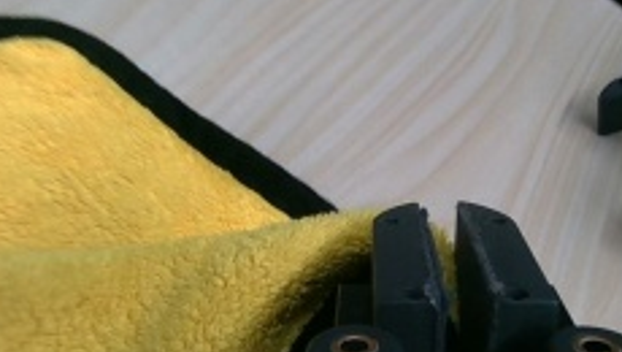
the yellow cloth at (17, 296) depth (from camera) (m): 0.102
the surface at (563, 269)/the surface at (434, 347) closer to camera: surface at (434, 347)
d(the yellow cloth at (17, 296), the surface at (263, 52)) (m): 0.118
the surface at (561, 163) camera range (m): 0.214
the surface at (588, 255) camera depth (m): 0.189
the surface at (604, 296) observed depth (m): 0.180
the surface at (298, 47) camera depth (m): 0.206
